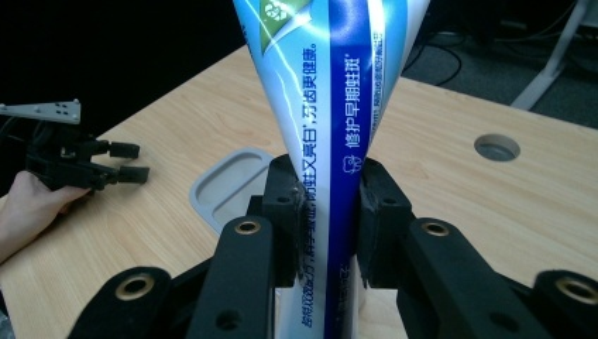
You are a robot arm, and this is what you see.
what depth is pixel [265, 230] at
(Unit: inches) 2.8 in.
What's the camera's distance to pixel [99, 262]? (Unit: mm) Its depth is about 367 mm.
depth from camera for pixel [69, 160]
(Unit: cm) Maybe 37.9 cm.
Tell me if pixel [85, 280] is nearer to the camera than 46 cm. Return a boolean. True
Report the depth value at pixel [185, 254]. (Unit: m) 0.352 m or so.
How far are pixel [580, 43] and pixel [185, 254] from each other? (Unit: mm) About 2036 mm, straight-line.
